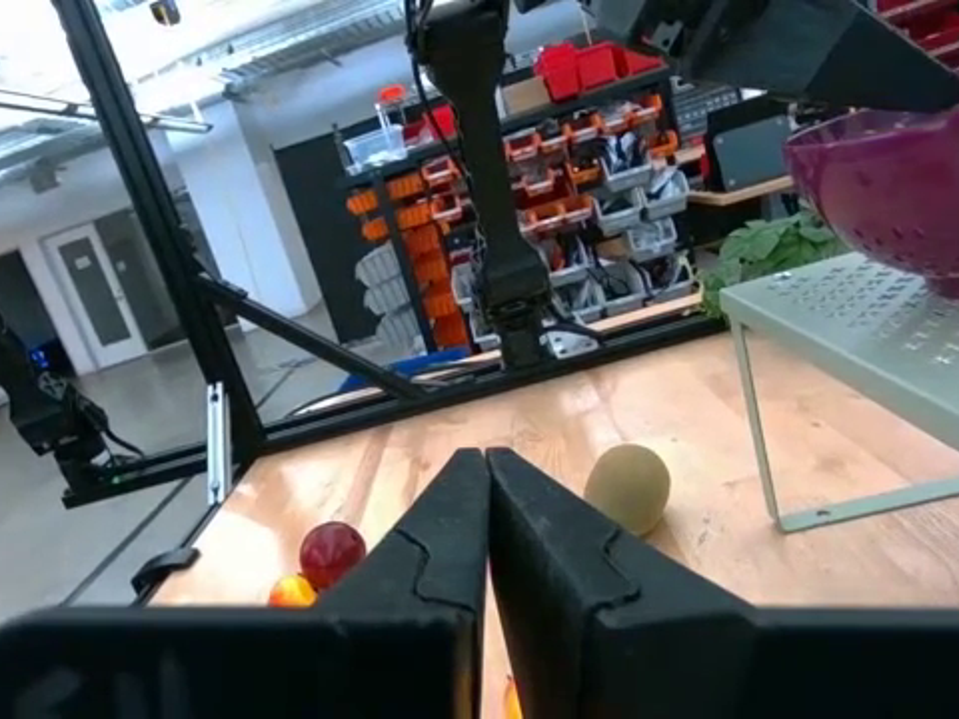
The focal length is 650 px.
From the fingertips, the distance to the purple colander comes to 19.0 cm.
